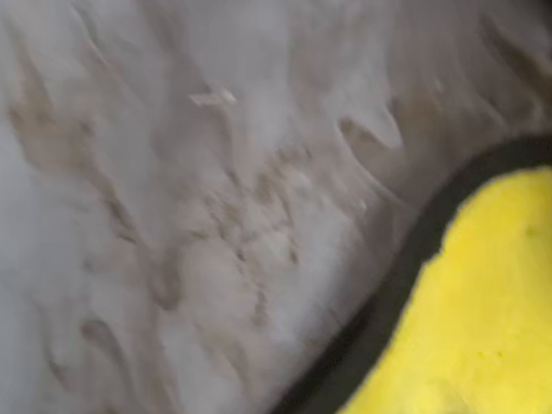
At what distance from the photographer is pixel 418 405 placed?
152mm

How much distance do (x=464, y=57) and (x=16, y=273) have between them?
0.176 meters

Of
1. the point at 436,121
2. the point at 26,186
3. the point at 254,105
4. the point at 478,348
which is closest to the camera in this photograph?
the point at 478,348

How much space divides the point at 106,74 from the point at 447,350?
5.95 inches

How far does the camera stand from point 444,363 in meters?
0.151

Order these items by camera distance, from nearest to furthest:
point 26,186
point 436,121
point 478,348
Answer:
point 478,348
point 436,121
point 26,186

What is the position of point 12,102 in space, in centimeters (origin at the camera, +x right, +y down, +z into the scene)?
(-10.0, -3.5, 23.2)

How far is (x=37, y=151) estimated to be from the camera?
0.226 metres

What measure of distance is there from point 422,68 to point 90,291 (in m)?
0.136

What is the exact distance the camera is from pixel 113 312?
0.207 m

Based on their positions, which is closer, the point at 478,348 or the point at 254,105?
the point at 478,348

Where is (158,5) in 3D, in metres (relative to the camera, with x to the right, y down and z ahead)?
(-0.040, -0.064, 0.215)

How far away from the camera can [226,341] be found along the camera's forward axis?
0.629 feet

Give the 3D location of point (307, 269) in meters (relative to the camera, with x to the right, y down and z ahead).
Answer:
(0.011, 0.020, 0.186)

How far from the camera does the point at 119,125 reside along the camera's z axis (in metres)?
0.215

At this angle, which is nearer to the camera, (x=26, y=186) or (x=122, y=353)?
(x=122, y=353)

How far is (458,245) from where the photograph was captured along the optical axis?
15.1 centimetres

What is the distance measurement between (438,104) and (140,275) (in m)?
0.114

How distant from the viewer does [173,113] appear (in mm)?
208

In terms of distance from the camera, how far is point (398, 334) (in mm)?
153

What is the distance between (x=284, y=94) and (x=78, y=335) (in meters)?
0.111

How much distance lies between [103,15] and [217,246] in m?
0.091
